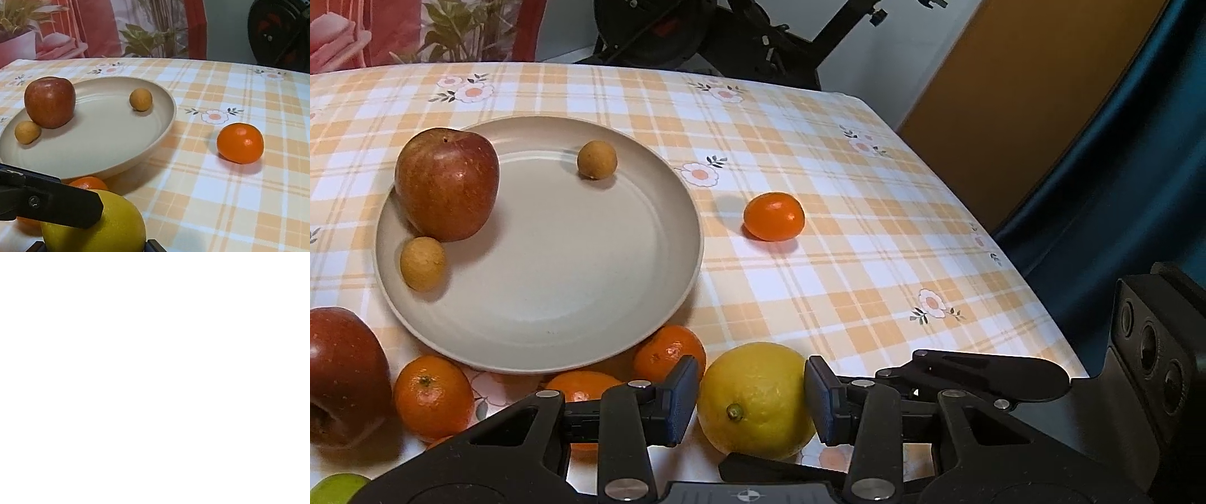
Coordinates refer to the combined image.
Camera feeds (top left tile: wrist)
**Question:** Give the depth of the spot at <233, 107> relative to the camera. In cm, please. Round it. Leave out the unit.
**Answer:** 32

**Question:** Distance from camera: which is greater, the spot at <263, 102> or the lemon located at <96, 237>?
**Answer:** spot at <263, 102>

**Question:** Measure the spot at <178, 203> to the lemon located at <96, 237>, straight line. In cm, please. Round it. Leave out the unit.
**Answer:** 10

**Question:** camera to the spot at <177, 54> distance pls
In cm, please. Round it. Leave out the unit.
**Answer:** 101

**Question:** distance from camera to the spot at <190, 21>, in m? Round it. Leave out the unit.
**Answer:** 0.98

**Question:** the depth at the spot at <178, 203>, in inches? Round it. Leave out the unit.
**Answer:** 8

